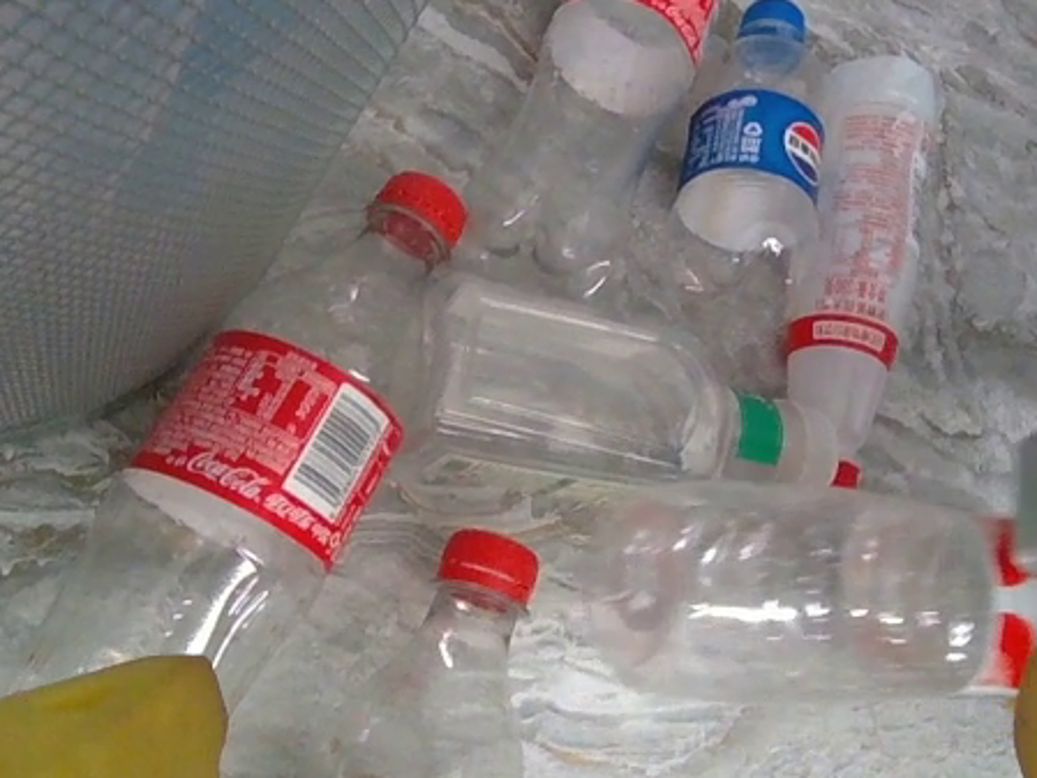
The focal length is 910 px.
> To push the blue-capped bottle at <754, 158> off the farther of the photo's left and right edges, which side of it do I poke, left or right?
Right.
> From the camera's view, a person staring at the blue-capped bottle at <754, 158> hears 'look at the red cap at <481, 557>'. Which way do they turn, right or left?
Left.
